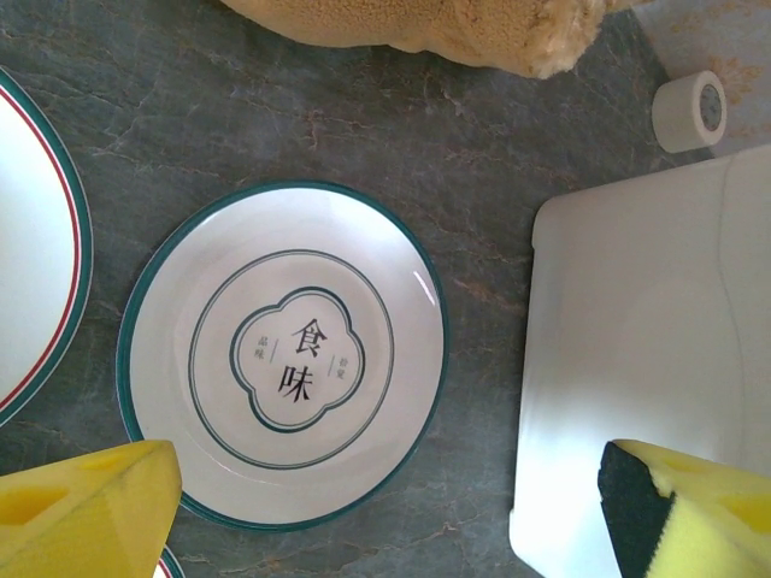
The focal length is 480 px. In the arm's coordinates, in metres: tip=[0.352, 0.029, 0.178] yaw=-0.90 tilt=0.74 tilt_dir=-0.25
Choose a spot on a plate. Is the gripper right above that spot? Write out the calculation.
Plate: at (283, 354)
Going straight down, the gripper lands at: (195, 358)
Offset right in the image ≈ 0.044 m
Offset up in the image ≈ -0.002 m
Image right, in the arm's axes = (cos(yaw), sin(yaw)) = (cos(-0.90), sin(-0.90)) = (0.622, -0.783)
Image up, in the arm's axes = (-sin(yaw), cos(yaw)) = (0.783, 0.622)
Move = offset right · image right + offset up · image up = 0.044 · (0.622, -0.783) + (-0.002) · (0.783, 0.622) = (0.026, -0.036) m
Target = tip + move = (0.352, 0.029) + (0.026, -0.036) = (0.378, -0.007) m
Distance to move = √(0.026² + (-0.036)²) = 0.044 m
Lined up (within 0.02 m)? 0.044 ≥ 0.02, so no
